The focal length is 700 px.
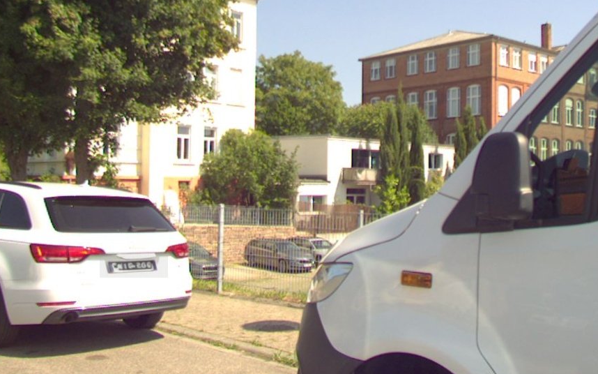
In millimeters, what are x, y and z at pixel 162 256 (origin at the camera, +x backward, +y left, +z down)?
(-6450, 1252, 608)

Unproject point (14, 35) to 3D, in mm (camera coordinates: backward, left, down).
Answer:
(-13226, 5368, -2779)

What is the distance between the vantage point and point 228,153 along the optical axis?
43.0 meters

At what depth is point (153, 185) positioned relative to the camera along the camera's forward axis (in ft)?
130

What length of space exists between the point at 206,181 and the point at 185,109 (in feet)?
90.8

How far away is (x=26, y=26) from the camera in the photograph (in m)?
13.7

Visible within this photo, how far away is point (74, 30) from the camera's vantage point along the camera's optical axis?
1260 centimetres

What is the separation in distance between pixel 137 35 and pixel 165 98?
1396 mm

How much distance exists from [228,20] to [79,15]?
114 inches

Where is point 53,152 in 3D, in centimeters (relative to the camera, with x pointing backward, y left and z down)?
(-1496, 521, -72)

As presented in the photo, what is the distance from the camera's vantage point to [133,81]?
13.2 meters

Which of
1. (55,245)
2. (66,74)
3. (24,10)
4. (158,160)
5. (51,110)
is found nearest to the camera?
(55,245)

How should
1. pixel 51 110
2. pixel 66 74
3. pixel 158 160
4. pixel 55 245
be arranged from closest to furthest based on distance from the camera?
1. pixel 55 245
2. pixel 66 74
3. pixel 51 110
4. pixel 158 160

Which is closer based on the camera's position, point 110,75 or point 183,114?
point 110,75

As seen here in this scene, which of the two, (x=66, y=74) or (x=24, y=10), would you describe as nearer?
(x=66, y=74)

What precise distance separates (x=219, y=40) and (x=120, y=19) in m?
2.00

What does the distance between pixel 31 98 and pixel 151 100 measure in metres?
2.58

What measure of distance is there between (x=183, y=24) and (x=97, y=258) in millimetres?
8235

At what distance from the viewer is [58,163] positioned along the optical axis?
594 inches

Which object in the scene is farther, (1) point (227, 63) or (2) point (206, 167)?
(2) point (206, 167)

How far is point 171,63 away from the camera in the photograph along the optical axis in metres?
14.2

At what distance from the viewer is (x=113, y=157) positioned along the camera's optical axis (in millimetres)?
13615

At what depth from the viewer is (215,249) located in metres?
9.76
